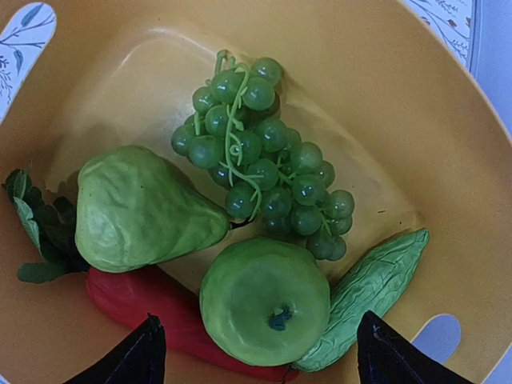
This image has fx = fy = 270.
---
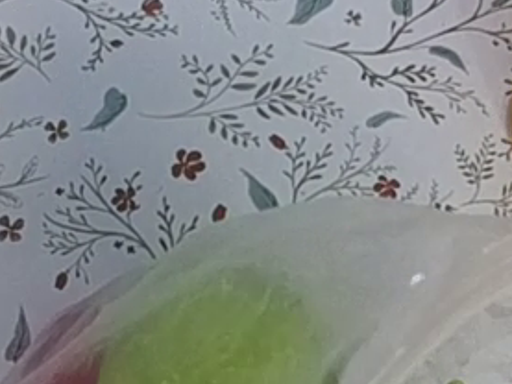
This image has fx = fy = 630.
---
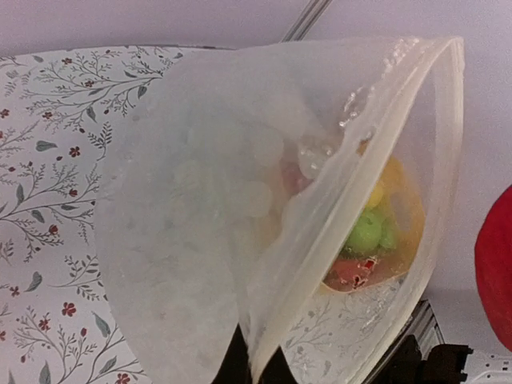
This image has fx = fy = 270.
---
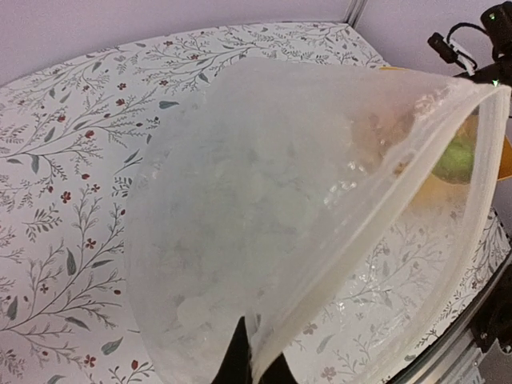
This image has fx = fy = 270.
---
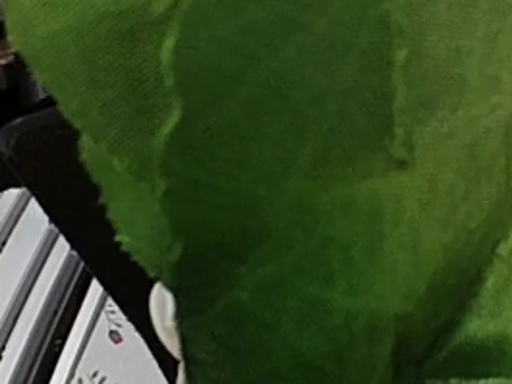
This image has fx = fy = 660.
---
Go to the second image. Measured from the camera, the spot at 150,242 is 11.7 inches away.
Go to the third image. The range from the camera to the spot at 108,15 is 14.6 inches.
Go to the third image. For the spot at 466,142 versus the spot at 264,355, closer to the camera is the spot at 264,355.
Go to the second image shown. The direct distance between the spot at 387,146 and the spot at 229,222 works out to 3.8 inches.
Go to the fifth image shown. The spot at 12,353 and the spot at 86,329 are 1.6 inches apart.
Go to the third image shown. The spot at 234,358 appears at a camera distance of 2.6 inches.
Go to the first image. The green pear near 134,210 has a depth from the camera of 4.4 inches.
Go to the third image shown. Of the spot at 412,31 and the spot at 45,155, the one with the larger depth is the spot at 412,31.
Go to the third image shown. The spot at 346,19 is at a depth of 20.6 inches.
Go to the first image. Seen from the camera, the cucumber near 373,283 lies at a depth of 6.3 inches.
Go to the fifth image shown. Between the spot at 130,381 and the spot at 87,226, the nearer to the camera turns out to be the spot at 87,226.
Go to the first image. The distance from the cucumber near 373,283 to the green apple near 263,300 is 3.3 inches.
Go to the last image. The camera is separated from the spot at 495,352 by 2.5 inches.
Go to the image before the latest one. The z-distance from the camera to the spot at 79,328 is 9.4 inches.
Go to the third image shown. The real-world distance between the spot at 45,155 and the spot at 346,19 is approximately 25.5 inches.
